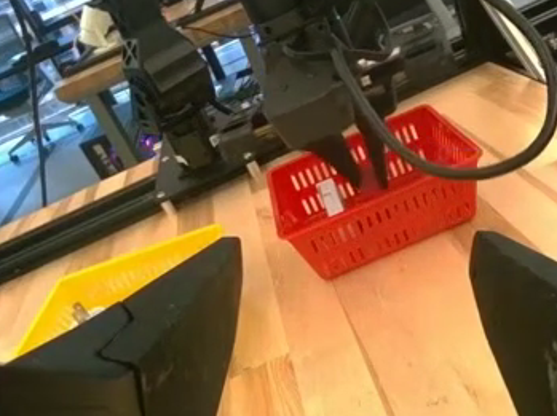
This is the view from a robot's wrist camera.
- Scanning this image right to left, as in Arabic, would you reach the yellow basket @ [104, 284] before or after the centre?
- After.
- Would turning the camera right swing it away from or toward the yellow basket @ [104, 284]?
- Away from.
